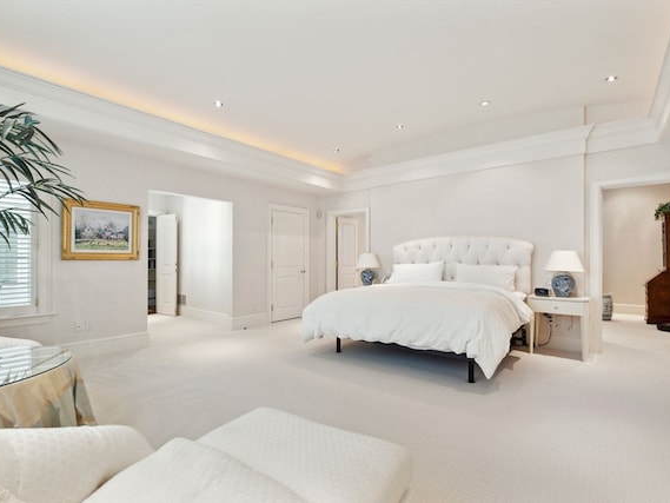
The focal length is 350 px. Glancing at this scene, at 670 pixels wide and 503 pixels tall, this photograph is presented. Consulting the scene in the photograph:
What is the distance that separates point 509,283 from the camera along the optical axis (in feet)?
14.4

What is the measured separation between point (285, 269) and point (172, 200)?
282 cm

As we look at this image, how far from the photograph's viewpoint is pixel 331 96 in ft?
13.0

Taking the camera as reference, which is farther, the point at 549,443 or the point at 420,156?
the point at 420,156

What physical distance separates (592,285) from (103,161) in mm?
6007

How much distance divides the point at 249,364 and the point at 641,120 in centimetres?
507

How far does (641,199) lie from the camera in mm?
6570

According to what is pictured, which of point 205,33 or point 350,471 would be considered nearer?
point 350,471

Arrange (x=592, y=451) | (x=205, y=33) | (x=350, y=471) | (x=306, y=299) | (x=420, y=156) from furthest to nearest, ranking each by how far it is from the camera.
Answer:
(x=306, y=299), (x=420, y=156), (x=205, y=33), (x=592, y=451), (x=350, y=471)

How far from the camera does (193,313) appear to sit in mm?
6540

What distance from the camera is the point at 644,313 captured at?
637 centimetres

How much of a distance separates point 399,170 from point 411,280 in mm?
1915

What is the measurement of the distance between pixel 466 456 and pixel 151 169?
472 cm

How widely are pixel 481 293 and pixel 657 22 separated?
2643 millimetres

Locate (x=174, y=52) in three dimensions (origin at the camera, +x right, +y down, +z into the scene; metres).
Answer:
(-1.39, -1.73, 3.10)

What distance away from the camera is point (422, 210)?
5.58 m

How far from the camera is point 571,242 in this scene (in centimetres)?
429

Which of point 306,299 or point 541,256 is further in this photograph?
point 306,299

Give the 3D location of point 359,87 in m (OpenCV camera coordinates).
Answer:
(0.27, -1.76, 3.77)

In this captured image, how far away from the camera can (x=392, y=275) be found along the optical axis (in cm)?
538

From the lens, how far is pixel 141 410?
2.61 metres

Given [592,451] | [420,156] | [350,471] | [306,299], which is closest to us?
[350,471]

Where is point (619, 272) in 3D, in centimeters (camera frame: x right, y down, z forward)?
(560, 41, 676)
